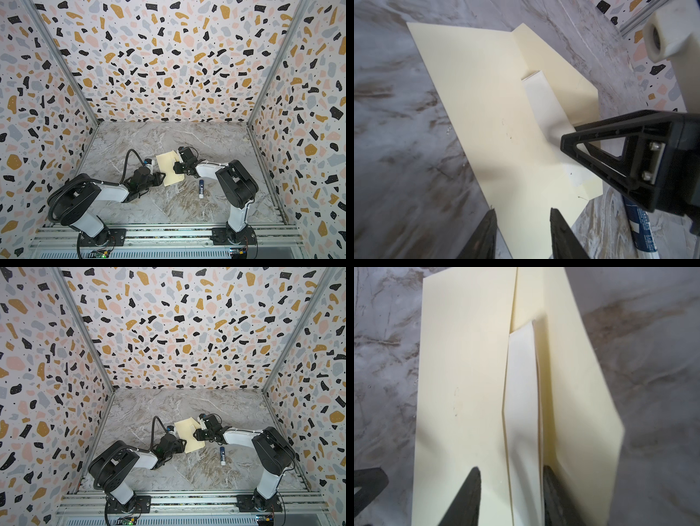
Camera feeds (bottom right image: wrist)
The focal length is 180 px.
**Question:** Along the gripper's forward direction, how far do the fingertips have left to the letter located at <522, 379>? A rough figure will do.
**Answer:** 4 centimeters

